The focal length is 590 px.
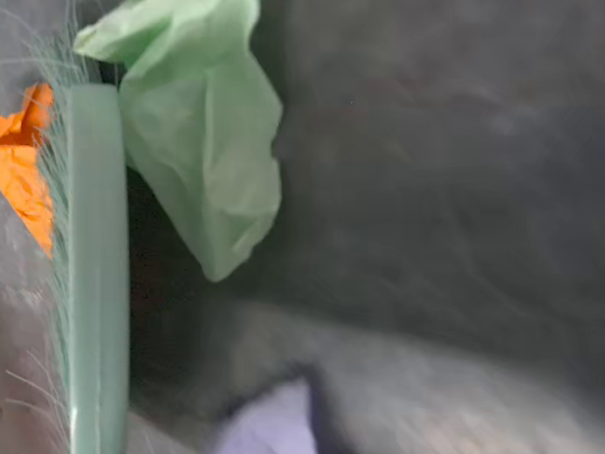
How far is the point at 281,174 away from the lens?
0.128 m

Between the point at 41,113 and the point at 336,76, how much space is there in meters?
0.109

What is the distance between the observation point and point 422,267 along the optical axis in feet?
0.370

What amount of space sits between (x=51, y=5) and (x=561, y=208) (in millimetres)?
147

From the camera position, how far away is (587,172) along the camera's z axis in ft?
0.314

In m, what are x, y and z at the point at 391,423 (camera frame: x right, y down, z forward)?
(0.015, 0.036, 0.124)

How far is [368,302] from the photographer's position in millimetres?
121

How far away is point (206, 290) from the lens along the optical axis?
0.152m

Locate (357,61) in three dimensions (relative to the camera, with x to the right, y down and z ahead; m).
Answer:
(0.008, -0.027, 0.112)

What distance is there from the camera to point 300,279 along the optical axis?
5.15 inches

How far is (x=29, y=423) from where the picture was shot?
0.264 metres

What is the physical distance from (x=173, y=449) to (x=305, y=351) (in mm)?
70

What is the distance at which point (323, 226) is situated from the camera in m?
0.124

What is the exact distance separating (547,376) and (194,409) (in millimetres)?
95

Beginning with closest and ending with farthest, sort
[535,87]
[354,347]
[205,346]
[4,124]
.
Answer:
1. [535,87]
2. [354,347]
3. [205,346]
4. [4,124]

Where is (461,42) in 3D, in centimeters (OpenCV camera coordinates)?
(2.1, -2.5, 10.2)

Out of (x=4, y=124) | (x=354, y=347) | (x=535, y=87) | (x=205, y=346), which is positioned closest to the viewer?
(x=535, y=87)

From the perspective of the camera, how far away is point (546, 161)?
0.322ft

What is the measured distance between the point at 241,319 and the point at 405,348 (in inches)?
1.67

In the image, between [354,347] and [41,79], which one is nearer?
[354,347]

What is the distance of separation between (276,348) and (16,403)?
0.649 ft

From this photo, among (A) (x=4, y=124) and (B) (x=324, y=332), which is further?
(A) (x=4, y=124)

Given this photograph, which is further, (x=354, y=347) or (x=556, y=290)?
(x=354, y=347)
